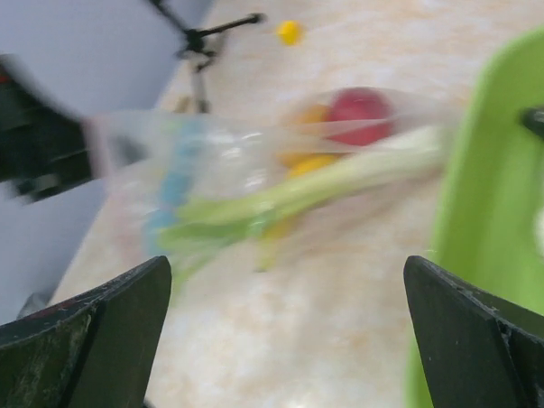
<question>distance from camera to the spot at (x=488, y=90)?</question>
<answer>Depth: 31.7 cm.</answer>
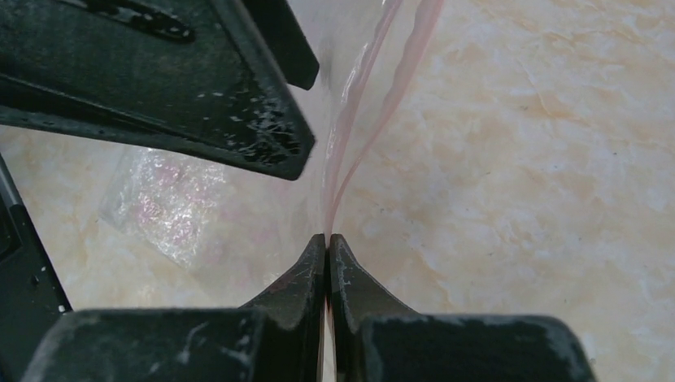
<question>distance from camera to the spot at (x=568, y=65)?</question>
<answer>Depth: 35.1 cm.</answer>
